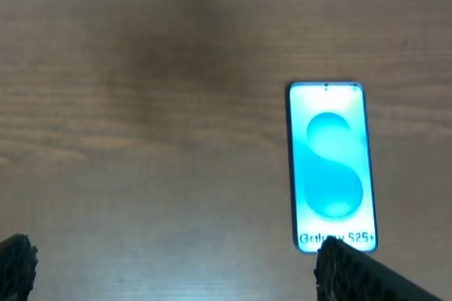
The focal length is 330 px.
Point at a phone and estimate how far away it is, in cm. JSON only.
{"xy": [328, 139], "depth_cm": 30.4}
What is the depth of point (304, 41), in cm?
32.7
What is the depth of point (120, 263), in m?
0.289
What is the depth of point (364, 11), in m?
0.334
